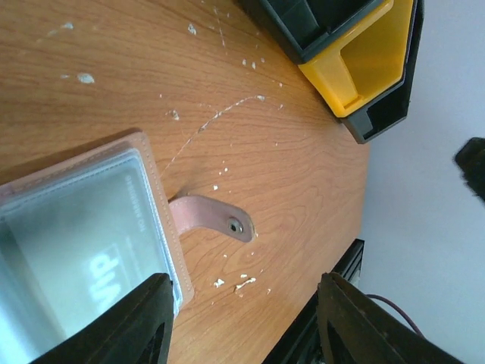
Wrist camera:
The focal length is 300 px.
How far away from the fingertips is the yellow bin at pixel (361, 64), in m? around 0.278 metres
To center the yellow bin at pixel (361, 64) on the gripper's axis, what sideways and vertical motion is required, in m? 0.117 metres to the right and 0.055 metres up
